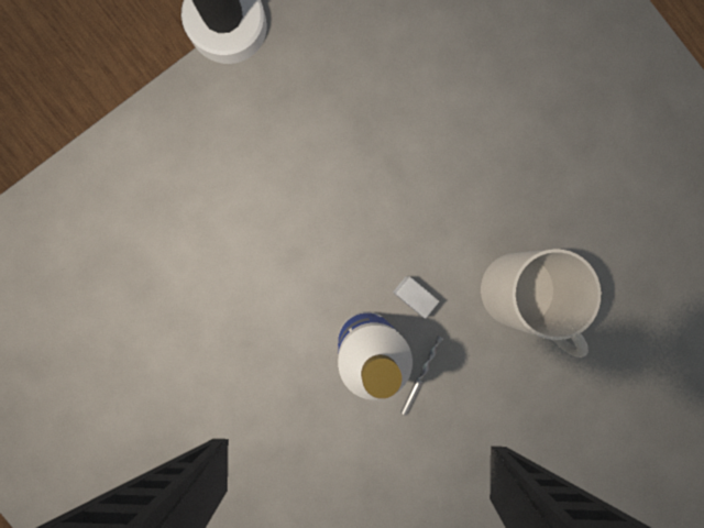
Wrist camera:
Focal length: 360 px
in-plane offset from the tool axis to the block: right 0.06 m; up 0.02 m
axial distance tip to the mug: 0.34 m
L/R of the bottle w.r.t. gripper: right
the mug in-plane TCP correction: right 0.22 m; up 0.01 m
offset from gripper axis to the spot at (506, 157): right 0.17 m; up 0.18 m
